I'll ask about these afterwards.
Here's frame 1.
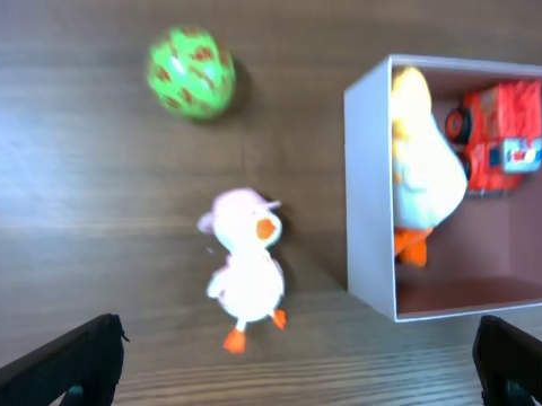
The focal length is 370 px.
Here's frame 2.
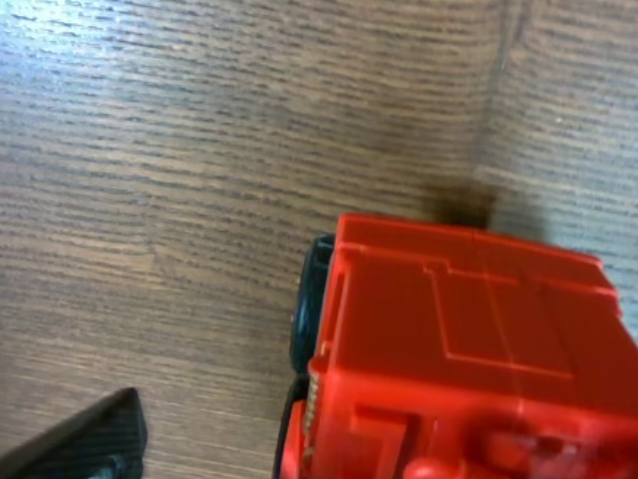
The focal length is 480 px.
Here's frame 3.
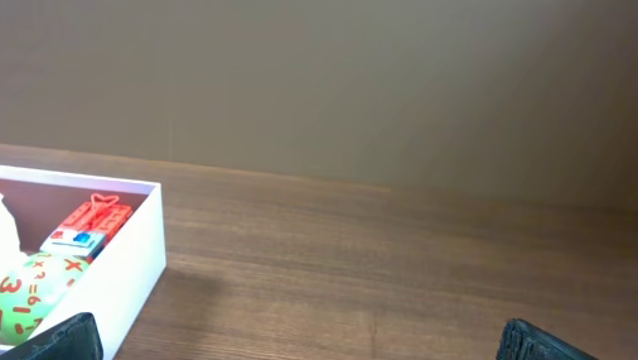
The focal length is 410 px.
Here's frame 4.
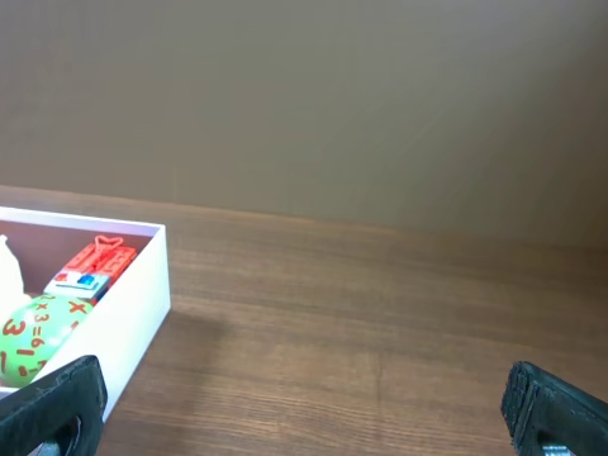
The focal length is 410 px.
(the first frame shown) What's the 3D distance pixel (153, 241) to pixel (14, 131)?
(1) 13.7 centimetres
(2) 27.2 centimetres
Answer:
(1)
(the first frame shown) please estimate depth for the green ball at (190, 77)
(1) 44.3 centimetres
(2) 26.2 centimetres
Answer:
(2)
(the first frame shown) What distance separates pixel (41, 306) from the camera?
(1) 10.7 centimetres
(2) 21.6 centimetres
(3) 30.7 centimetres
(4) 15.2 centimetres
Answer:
(3)
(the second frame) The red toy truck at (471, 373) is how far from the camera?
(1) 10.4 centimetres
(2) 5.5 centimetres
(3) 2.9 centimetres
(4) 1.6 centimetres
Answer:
(2)
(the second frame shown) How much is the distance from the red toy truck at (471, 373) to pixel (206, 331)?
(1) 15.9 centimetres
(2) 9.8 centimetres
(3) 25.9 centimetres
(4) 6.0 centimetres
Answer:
(2)
